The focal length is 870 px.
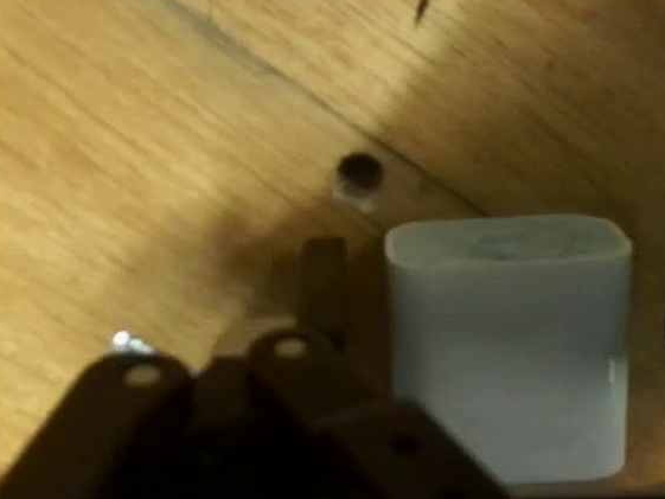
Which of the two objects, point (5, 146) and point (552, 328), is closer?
point (552, 328)

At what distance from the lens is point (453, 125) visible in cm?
16.6

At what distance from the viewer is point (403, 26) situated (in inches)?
6.36

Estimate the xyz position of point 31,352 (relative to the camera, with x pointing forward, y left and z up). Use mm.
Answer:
(187, 63, -22)

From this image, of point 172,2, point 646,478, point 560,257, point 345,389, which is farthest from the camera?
point 646,478

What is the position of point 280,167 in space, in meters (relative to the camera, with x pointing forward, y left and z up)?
(0.171, 0.010, 0.016)

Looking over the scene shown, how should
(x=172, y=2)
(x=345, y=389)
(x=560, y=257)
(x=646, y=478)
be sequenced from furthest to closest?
(x=646, y=478) → (x=172, y=2) → (x=560, y=257) → (x=345, y=389)

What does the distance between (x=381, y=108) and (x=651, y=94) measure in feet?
0.168

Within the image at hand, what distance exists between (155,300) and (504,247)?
0.074 m

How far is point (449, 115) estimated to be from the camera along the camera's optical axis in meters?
0.166

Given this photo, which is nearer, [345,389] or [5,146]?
[345,389]

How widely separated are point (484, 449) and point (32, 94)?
0.354ft

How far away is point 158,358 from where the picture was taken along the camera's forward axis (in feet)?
0.387

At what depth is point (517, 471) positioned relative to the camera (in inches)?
5.92

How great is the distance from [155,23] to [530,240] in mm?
80

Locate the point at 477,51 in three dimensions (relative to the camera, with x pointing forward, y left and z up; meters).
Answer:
(0.162, -0.027, 0.037)

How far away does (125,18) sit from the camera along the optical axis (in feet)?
0.541

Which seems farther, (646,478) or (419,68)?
(646,478)

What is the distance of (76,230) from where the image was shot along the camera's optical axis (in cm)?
17.8

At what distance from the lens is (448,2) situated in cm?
16.0

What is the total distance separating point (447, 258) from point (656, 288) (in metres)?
0.054

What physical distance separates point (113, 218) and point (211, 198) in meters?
0.021

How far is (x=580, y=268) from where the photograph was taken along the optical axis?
14.3 cm
